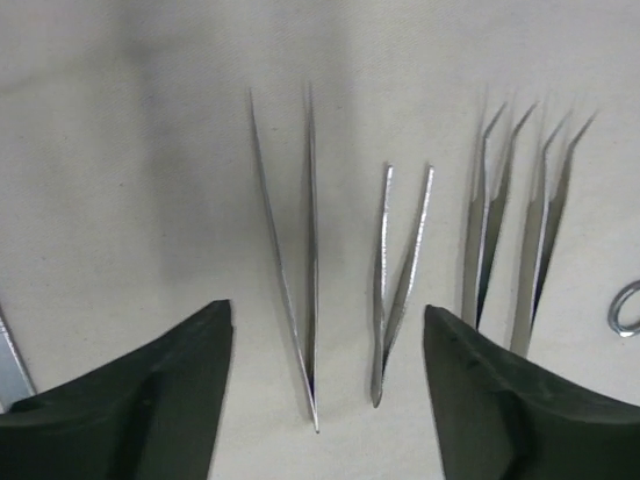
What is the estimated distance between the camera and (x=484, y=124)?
0.167 metres

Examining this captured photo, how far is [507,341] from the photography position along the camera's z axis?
0.212 m

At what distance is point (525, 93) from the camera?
166 mm

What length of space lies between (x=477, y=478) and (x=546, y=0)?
0.462 feet

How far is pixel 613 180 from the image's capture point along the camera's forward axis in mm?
190

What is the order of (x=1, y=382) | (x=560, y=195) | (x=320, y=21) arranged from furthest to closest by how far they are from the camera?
1. (x=560, y=195)
2. (x=1, y=382)
3. (x=320, y=21)

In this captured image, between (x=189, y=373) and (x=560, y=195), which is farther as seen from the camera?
(x=560, y=195)

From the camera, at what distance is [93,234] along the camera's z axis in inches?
5.94

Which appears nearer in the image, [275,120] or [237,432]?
[275,120]

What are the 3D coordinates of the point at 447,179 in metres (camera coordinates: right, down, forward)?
(0.044, -0.021, 0.172)

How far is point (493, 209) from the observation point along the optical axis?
0.182m

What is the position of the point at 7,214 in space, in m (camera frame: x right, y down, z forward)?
(-0.088, -0.007, 0.143)

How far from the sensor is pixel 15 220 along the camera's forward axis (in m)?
0.144

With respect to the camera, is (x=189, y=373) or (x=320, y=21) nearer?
(x=189, y=373)

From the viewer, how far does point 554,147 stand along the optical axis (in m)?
0.177

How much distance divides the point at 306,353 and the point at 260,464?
5.7cm

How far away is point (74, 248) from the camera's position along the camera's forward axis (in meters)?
0.151

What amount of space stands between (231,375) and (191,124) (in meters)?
0.092

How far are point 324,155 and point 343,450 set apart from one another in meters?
0.131

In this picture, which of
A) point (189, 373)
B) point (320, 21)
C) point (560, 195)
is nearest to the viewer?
point (189, 373)

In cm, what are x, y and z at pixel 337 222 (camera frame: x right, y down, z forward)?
(0.6, -0.6, 16.9)

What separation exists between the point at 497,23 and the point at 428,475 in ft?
0.648

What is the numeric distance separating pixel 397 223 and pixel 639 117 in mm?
99
